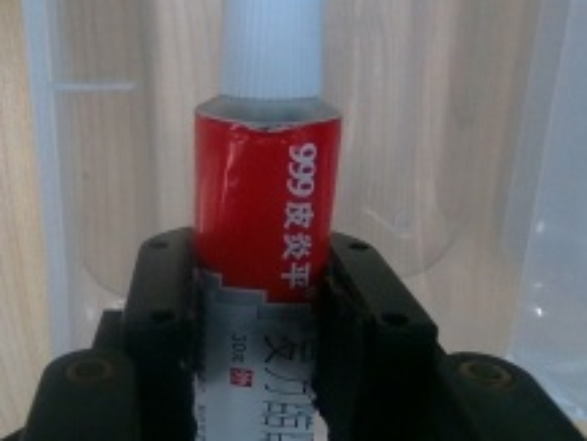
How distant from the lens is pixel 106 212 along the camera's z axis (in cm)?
23.1

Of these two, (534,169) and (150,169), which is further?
(534,169)

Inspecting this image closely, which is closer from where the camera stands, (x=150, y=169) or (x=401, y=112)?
(x=150, y=169)

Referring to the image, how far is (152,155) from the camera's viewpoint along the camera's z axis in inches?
9.16

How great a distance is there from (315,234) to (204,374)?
28 millimetres

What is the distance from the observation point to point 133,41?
219mm

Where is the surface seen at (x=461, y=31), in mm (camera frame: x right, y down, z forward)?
(68, -79, 266)

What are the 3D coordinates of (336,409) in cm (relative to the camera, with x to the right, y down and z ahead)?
(0.6, 2.7, 8.5)

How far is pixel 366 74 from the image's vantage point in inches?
10.07

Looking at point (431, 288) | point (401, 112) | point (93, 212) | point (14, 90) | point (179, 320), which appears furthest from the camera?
point (431, 288)

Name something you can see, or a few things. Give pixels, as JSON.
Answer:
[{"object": "open clear plastic box", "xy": [569, 201]}]

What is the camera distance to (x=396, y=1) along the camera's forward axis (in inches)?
9.92

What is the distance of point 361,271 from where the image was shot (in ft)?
0.302

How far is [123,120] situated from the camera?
8.86 inches

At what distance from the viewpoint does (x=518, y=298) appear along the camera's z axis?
1.032ft

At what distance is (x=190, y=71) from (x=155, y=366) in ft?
0.575

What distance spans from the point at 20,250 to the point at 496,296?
22.8 cm

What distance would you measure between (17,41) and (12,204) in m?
0.061
